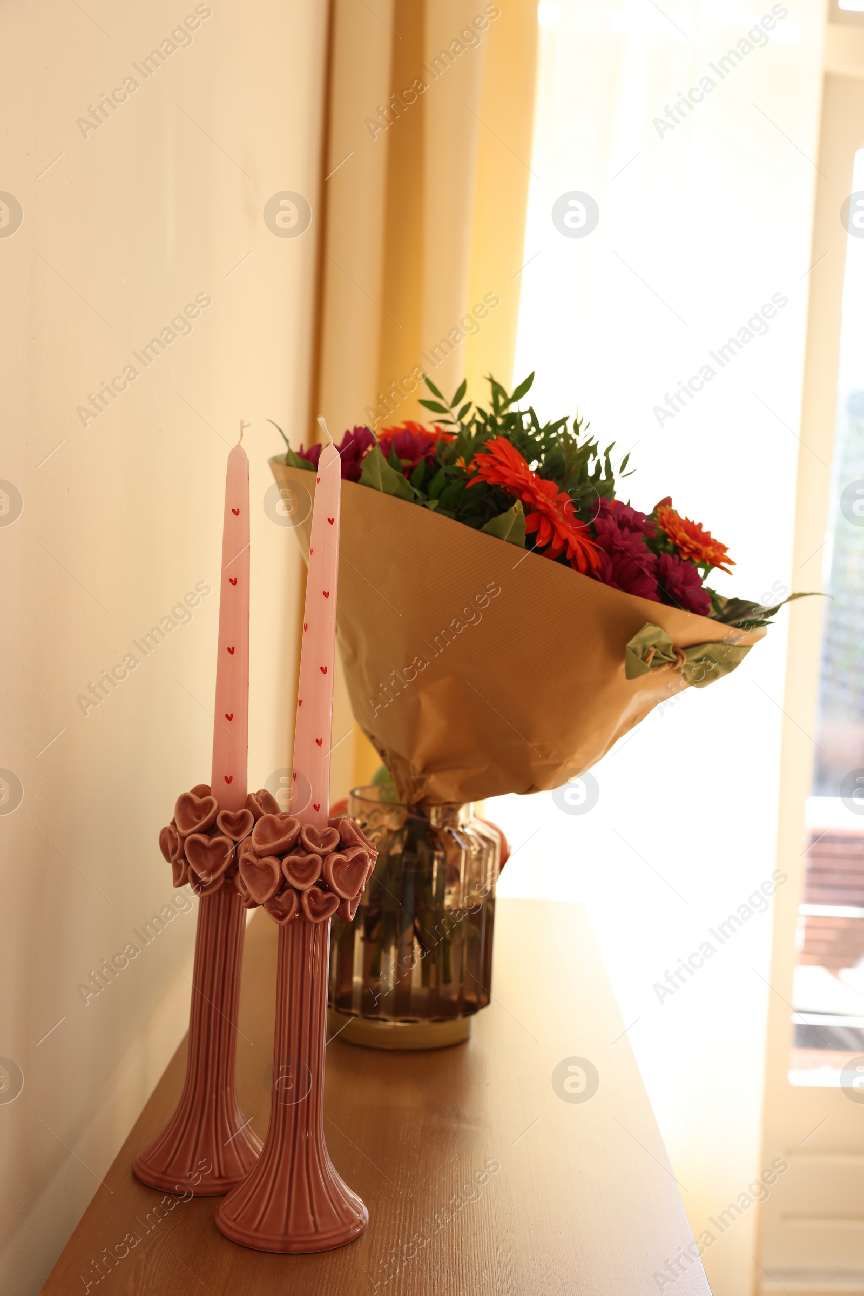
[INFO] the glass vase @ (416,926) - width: 125 mm
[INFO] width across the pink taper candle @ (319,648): 18 mm
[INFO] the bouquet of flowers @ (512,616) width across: 331 mm
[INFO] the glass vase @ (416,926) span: 198 mm
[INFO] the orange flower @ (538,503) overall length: 111 mm
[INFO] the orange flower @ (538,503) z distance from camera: 936 mm
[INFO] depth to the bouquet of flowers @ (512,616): 955 mm
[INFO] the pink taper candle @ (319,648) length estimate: 223 mm
